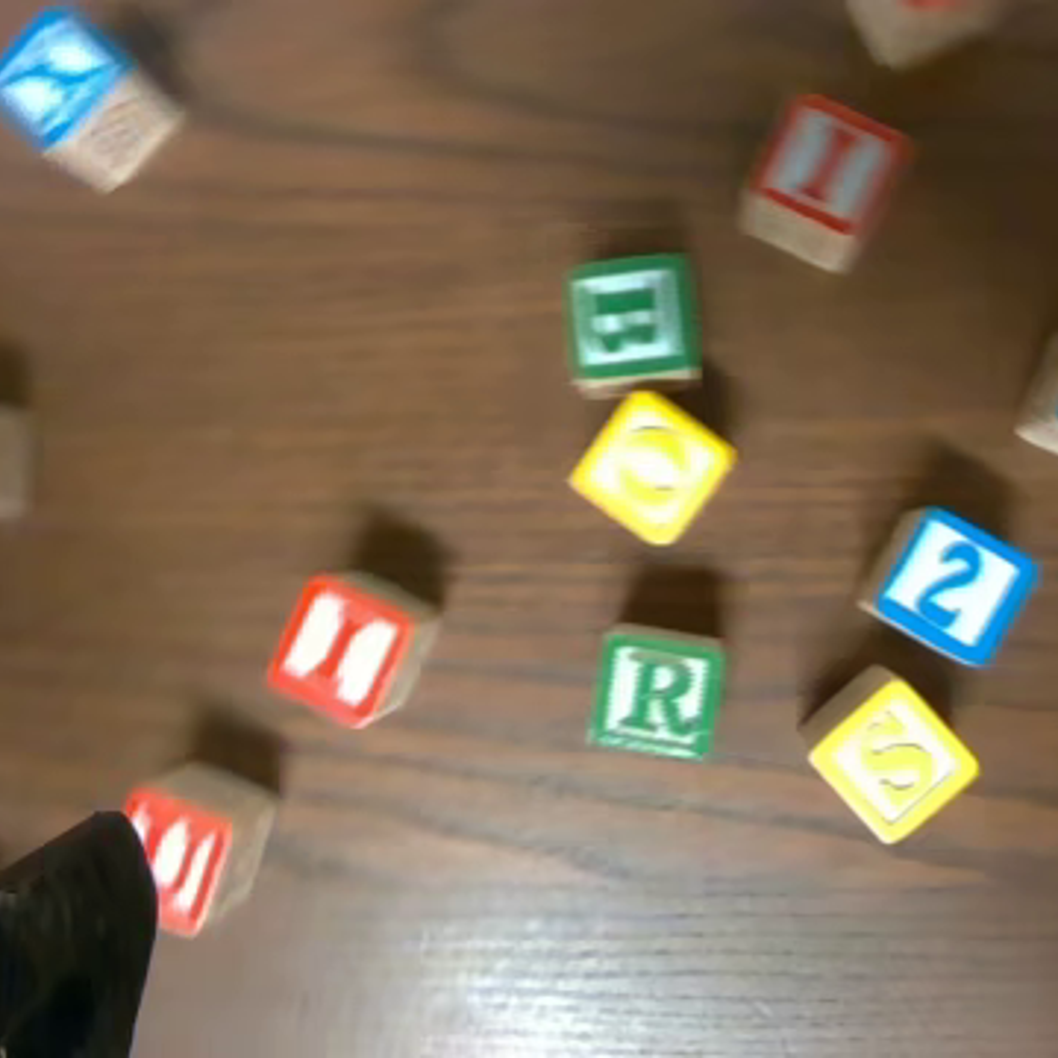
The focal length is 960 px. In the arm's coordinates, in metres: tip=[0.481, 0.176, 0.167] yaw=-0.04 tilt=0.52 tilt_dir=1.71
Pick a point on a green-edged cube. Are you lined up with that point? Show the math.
Green-edged cube: pixel (662, 665)
Spot straight below the gripper: (661, 714)
Gap right in the image ~ 0.001 m
Gap up in the image ~ 0.012 m
Image right, in the arm's axes = (cos(yaw), sin(yaw)) = (cos(-0.04), sin(-0.04)) = (0.999, -0.040)
Image up, in the arm's axes = (-sin(yaw), cos(yaw)) = (0.040, 0.999)
Move = gap right * image right + gap up * image up = 0.001 * (0.999, -0.040) + 0.012 * (0.040, 0.999) = (0.001, 0.012) m
Target = tip + move = (0.481, 0.176) + (0.001, 0.012) = (0.482, 0.188) m
Distance to move = sqrt(0.001**2 + 0.012**2) = 0.012 m
Lined up (within 0.02 m)? 0.012 < 0.02, so yes
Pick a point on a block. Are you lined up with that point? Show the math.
Block: pixel (656, 459)
Spot straight below the gripper: (661, 714)
Gap right in the image ~ -0.002 m
Gap up in the image ~ 0.063 m
Image right, in the arm's axes = (cos(yaw), sin(yaw)) = (cos(-0.04), sin(-0.04)) = (0.999, -0.040)
Image up, in the arm's axes = (-sin(yaw), cos(yaw)) = (0.040, 0.999)
Move = gap right * image right + gap up * image up = -0.002 * (0.999, -0.040) + 0.063 * (0.040, 0.999) = (0.001, 0.063) m
Target = tip + move = (0.481, 0.176) + (0.001, 0.063) = (0.482, 0.239) m
Distance to move = sqrt(0.001**2 + 0.063**2) = 0.063 m
Lined up (within 0.02 m)? 0.063 >= 0.02, so no
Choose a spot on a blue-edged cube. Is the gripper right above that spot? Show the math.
Blue-edged cube: pixel (950, 583)
Spot straight below the gripper: (661, 714)
Gap right in the image ~ 0.070 m
Gap up in the image ~ 0.033 m
Image right, in the arm's axes = (cos(yaw), sin(yaw)) = (cos(-0.04), sin(-0.04)) = (0.999, -0.040)
Image up, in the arm's axes = (-sin(yaw), cos(yaw)) = (0.040, 0.999)
Move = gap right * image right + gap up * image up = 0.070 * (0.999, -0.040) + 0.033 * (0.040, 0.999) = (0.071, 0.030) m
Target = tip + move = (0.481, 0.176) + (0.071, 0.030) = (0.552, 0.206) m
Distance to move = sqrt(0.071**2 + 0.030**2) = 0.077 m
Lined up (within 0.02 m)? 0.077 >= 0.02, so no
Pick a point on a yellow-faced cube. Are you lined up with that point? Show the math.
Yellow-faced cube: pixel (891, 759)
Spot straight below the gripper: (661, 714)
Gap right in the image ~ 0.055 m
Gap up in the image ~ -0.010 m
Image right, in the arm's axes = (cos(yaw), sin(yaw)) = (cos(-0.04), sin(-0.04)) = (0.999, -0.040)
Image up, in the arm's axes = (-sin(yaw), cos(yaw)) = (0.040, 0.999)
Move = gap right * image right + gap up * image up = 0.055 * (0.999, -0.040) + (-0.010) * (0.040, 0.999) = (0.055, -0.012) m
Target = tip + move = (0.481, 0.176) + (0.055, -0.012) = (0.536, 0.164) m
Distance to move = sqrt(0.055**2 + (-0.012)**2) = 0.056 m
Lined up (within 0.02 m)? 0.056 >= 0.02, so no
